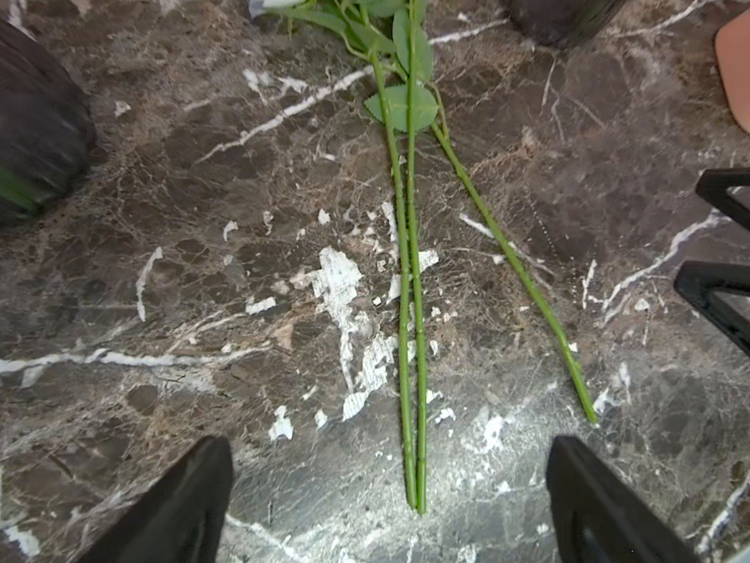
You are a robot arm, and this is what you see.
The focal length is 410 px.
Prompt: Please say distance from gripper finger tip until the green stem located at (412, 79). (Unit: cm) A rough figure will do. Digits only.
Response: 26

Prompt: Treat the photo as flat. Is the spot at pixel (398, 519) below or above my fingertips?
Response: below

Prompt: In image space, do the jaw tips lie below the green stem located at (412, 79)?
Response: yes

